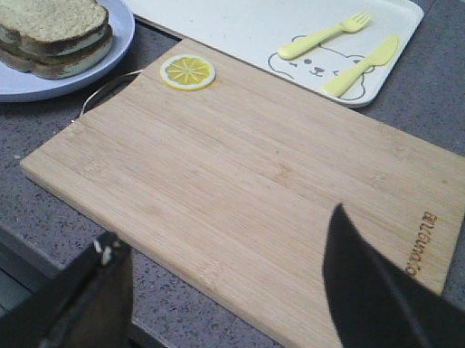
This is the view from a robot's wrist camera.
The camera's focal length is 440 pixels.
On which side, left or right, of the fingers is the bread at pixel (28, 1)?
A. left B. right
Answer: A
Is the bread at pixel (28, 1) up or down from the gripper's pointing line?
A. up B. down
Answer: A
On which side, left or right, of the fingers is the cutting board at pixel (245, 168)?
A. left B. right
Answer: B
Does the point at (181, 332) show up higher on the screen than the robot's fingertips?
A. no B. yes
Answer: A
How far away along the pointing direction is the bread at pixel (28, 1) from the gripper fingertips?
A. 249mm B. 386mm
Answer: B
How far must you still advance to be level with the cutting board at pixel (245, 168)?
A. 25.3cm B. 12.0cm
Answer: A
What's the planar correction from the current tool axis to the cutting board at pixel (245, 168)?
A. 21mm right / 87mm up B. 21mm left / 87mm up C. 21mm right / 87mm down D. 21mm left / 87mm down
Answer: C
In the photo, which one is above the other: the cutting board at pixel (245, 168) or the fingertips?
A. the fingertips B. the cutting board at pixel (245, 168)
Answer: B
